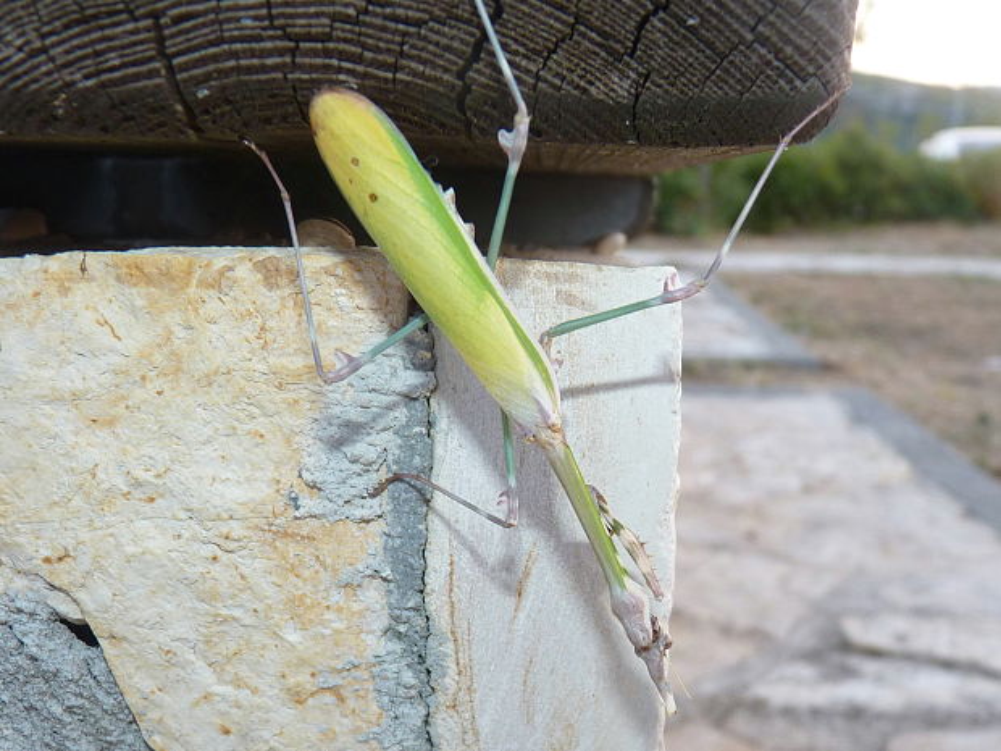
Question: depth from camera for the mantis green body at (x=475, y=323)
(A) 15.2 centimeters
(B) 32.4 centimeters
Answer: (A)

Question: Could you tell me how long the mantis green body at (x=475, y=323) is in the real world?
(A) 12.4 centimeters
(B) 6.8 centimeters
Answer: (B)

